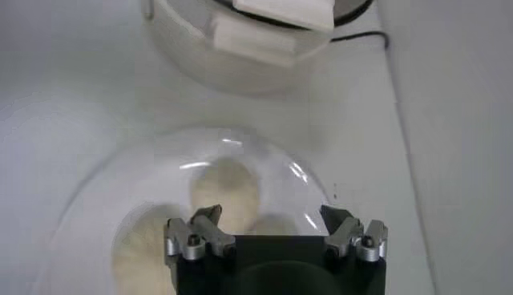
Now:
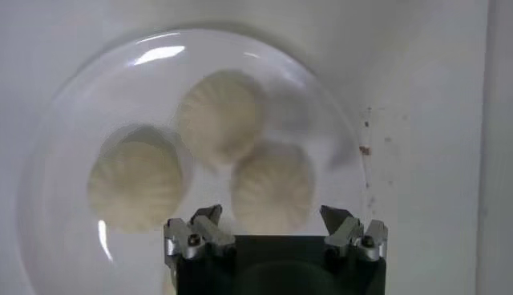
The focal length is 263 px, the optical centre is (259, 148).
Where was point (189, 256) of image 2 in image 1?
on the gripper
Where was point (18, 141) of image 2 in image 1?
[72, 187]
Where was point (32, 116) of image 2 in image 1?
[87, 167]
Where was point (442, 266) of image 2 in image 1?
out of view
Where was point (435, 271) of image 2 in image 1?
out of view
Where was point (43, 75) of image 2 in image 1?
[101, 137]
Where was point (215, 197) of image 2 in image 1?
hidden
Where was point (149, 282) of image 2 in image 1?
out of view
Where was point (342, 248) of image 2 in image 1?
on the gripper
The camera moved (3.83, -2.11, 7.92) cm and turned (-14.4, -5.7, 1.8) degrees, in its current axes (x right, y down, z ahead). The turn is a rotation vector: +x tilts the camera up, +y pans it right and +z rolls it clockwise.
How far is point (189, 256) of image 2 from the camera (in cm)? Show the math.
Match in image 1: it moves with the camera, so can't triangulate
Depth ≈ 13.9 cm
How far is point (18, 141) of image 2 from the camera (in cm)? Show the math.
Match in image 1: (72, 187)
Lens distortion: small
Without the rotation = (72, 187) rotated by (14.4, 5.7, -1.8) degrees = (110, 125)
Shift in x = 110 - 18 = 92 px
Pixels from centre = 110 - 259 = -149 px
Depth = (focal length * move right - pixels from centre * move ahead) / shift = (263 * 3.83 - (-149) * 7.92) / 92 = (1007.29 - (-1180.08)) / 92 = 2187.37 / 92 = 23.8 cm
